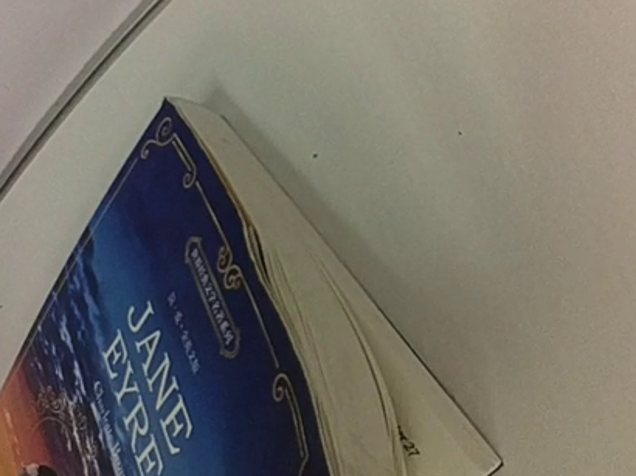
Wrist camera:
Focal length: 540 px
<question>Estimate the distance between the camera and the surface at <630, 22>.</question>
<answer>~11.1 cm</answer>
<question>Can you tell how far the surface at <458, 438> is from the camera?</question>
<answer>~12.2 cm</answer>
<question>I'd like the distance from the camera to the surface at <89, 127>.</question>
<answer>~24.6 cm</answer>
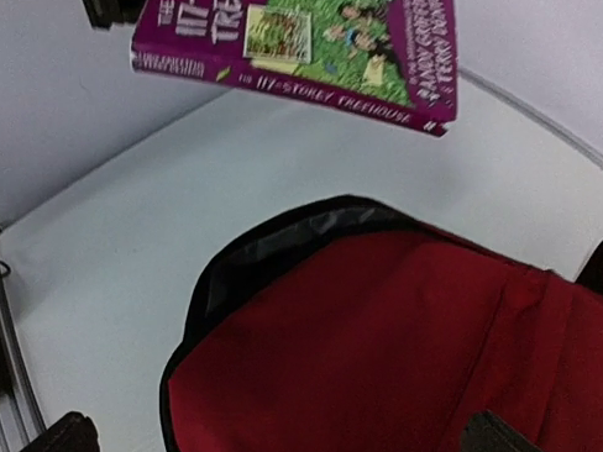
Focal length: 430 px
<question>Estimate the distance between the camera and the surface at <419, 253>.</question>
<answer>~31.3 cm</answer>
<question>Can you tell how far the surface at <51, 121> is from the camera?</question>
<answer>~49.6 cm</answer>
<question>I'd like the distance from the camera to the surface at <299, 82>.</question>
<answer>~22.6 cm</answer>
